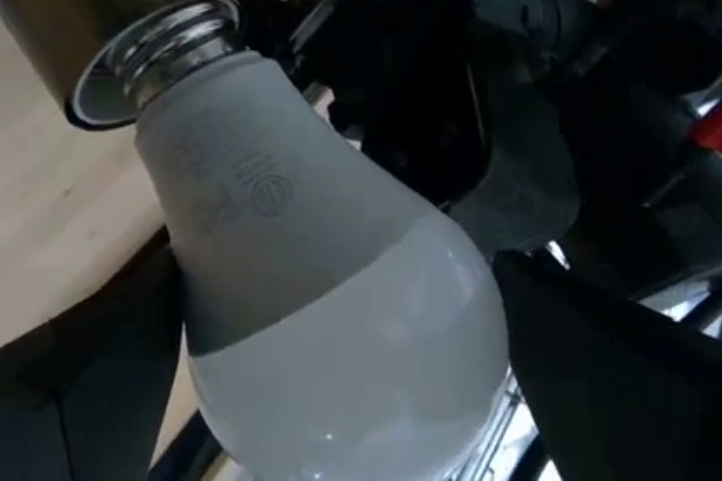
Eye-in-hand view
what is distance of the white frosted lightbulb @ x=299, y=256 to the camera
Tell me briefly.
Its depth is about 8.7 cm.
If I wanted my jaws lined up with the white frosted lightbulb @ x=299, y=256, how far would I slide sideways? Tell me briefly.
Just about 0.8 cm to the left.
